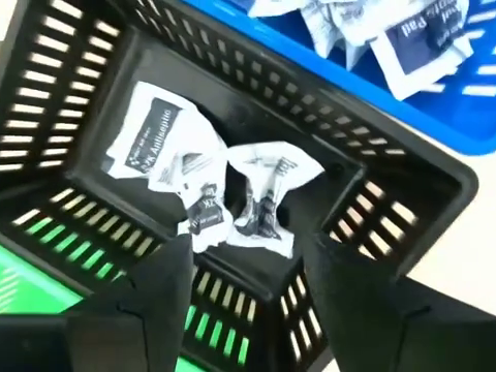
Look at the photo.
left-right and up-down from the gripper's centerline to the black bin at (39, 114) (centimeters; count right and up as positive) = [-8, 4]
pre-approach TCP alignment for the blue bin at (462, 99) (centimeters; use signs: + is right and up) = [7, 4]
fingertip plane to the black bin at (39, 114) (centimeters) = 4
